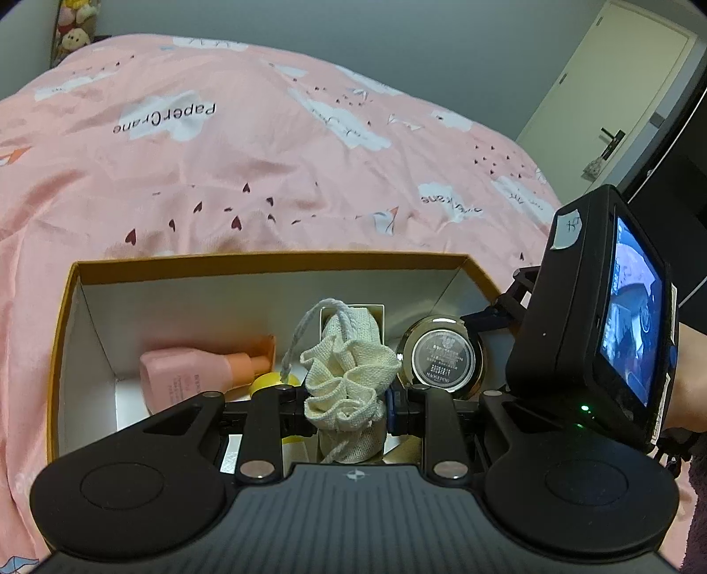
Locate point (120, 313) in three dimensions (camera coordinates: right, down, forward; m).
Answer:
(-0.143, 0.012, 0.164)

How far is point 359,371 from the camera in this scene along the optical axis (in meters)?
0.11

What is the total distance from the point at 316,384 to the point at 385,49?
211.2 centimetres

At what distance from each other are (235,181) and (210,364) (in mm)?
271

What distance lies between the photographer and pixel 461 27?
4.859 feet

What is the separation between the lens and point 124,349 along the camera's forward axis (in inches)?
7.28

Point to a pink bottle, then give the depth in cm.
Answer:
[189,371], 19.0 cm

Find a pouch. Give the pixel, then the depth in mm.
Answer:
[348,375], 109 mm

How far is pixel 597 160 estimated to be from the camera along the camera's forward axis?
160.4 centimetres

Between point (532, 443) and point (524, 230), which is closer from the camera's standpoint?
point (532, 443)

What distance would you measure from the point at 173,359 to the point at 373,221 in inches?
10.40

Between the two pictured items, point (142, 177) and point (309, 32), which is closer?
point (142, 177)

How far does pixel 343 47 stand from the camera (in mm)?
1529

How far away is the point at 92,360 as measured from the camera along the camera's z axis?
0.15m

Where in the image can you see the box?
(66, 318)

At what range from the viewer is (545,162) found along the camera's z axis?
6.537ft

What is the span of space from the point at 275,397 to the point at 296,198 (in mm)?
320

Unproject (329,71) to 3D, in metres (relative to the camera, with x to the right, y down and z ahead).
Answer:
(-0.081, -0.709, 0.873)

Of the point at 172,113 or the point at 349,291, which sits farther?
the point at 172,113

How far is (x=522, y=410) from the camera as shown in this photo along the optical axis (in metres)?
0.08
